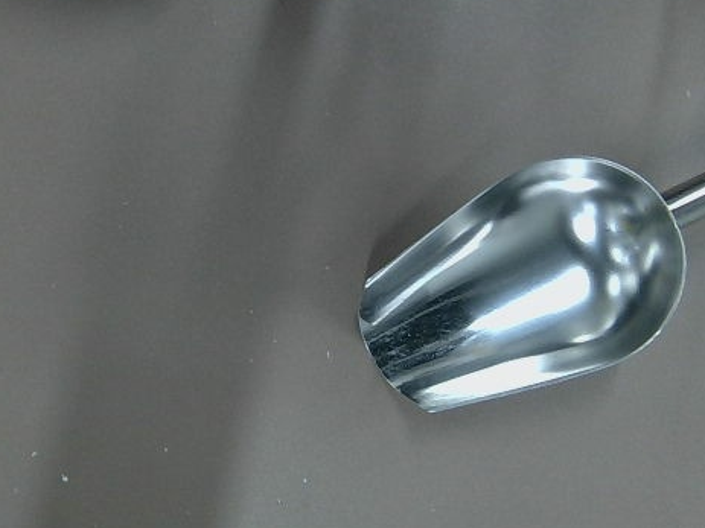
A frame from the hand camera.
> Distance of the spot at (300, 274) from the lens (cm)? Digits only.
35.4
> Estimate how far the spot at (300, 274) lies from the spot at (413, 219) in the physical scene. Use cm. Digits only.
6.3
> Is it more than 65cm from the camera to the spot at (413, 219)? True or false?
False
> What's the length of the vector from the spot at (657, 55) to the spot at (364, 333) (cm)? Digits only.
20.6
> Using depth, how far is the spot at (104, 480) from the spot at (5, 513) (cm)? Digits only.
5.2
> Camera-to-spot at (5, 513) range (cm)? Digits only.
34.3
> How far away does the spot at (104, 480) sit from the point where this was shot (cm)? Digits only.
34.6
